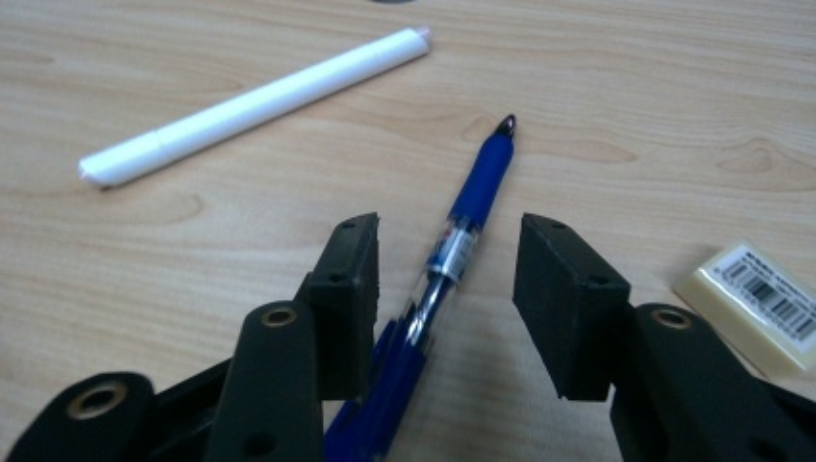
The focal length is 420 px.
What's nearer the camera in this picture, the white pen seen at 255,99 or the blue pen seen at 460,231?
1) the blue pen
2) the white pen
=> 1
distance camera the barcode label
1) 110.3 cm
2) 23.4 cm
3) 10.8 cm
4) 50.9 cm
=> 3
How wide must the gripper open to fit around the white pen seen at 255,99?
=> 1.2 cm.
